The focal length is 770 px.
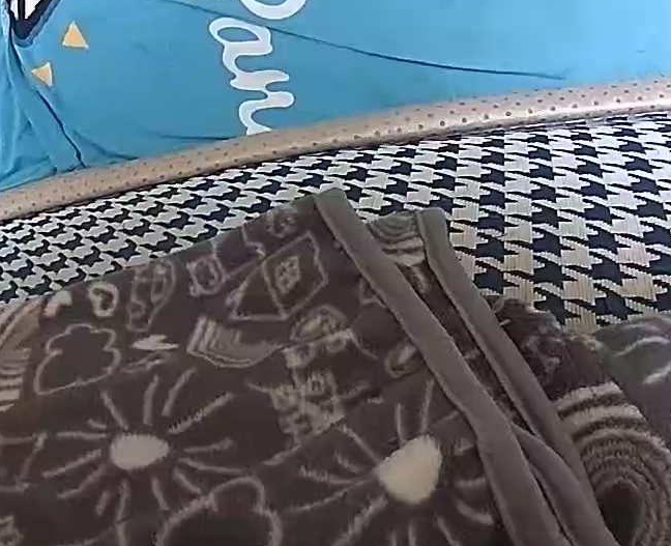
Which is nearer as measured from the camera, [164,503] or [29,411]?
[164,503]

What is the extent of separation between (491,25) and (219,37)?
6.90 inches

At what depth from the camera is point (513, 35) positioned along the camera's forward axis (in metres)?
0.46

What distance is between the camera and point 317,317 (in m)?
0.22

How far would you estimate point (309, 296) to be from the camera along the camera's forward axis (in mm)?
231

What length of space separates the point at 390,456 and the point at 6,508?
0.09 meters

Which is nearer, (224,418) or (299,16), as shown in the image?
(224,418)

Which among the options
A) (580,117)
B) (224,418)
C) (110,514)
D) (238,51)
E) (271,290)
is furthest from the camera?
(238,51)

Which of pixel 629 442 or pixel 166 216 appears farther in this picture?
pixel 166 216

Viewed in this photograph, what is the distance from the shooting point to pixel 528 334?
0.700 feet

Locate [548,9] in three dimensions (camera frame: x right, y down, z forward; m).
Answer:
(0.130, -0.167, 0.449)

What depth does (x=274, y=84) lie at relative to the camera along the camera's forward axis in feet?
1.64

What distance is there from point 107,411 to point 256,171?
284mm

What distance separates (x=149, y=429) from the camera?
196mm

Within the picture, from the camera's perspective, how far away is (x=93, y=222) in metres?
0.47

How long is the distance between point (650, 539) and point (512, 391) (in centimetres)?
5.2

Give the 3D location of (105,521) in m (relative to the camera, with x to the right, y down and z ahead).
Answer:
(-0.050, 0.053, 0.157)

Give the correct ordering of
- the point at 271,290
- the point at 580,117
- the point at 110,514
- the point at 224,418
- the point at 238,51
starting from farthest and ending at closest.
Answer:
the point at 238,51 → the point at 580,117 → the point at 271,290 → the point at 224,418 → the point at 110,514

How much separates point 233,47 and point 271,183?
0.379ft

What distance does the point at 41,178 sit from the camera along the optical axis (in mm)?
545

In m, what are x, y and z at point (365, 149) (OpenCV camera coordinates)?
(0.018, -0.075, 0.465)

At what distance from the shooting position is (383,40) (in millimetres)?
475

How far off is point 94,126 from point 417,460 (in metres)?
0.43
